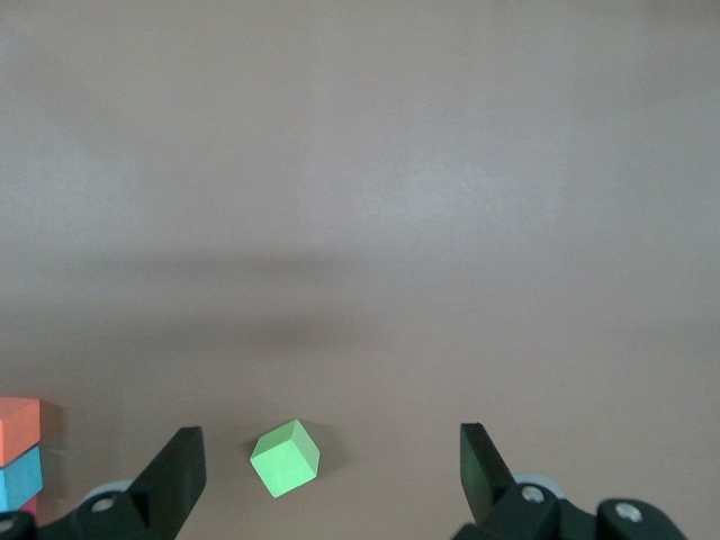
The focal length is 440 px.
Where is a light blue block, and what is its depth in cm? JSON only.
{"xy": [20, 477], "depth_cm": 55.7}
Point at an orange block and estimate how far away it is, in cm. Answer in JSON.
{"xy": [18, 411], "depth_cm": 54.9}
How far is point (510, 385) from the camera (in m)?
0.581
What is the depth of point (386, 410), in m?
0.584
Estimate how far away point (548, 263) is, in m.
0.563
